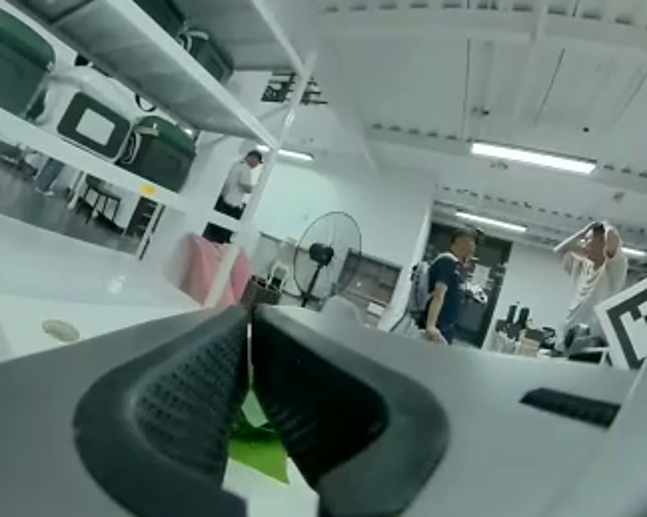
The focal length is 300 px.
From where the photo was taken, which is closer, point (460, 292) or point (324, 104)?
point (460, 292)

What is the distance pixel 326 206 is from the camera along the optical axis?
5257mm

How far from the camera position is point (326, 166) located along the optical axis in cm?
527.0

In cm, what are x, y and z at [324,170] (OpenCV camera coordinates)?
(5.0, -153.2, 527.9)

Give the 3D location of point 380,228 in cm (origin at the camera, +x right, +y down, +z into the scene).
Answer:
(92.7, -46.3, 506.5)

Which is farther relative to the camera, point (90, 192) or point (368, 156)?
point (368, 156)

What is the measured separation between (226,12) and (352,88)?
8.188 feet

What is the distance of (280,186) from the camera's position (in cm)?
543.0

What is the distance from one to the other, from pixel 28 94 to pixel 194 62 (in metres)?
0.523

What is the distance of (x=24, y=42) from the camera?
38.3cm

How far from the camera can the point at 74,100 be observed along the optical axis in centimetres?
57.6

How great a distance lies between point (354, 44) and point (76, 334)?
2957 mm

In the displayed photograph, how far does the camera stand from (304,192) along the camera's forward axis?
5342 mm

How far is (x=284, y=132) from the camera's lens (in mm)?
1370

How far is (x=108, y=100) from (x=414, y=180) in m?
4.900

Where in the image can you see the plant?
(254, 452)

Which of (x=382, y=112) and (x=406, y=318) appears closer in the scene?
(x=406, y=318)

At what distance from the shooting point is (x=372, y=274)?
5.061 m
